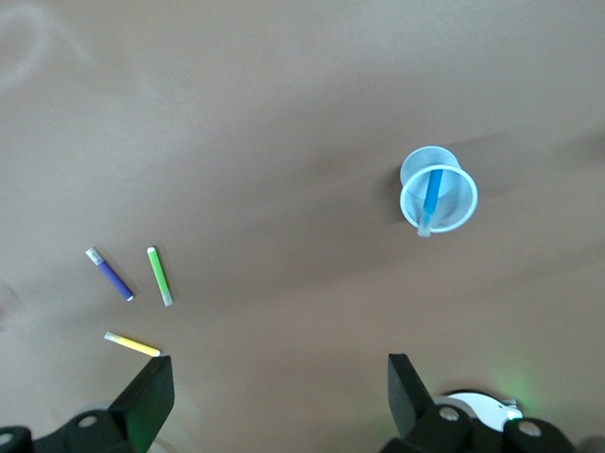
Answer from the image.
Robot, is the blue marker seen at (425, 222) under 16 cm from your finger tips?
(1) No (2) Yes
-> 1
